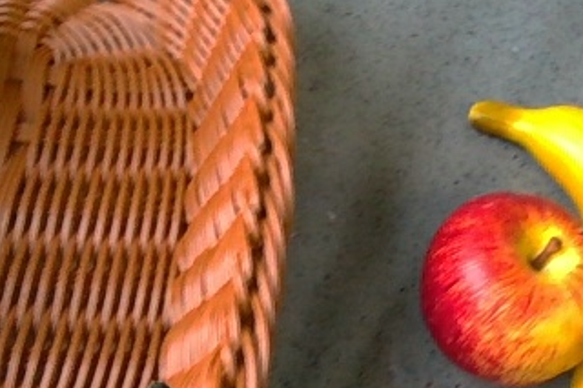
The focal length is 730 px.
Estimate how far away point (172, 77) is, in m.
0.316
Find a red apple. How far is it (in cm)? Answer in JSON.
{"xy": [520, 288], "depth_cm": 25.1}
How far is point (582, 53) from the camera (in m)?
0.418
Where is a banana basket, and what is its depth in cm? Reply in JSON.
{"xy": [66, 197], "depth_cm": 27.8}
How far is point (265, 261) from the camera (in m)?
0.226
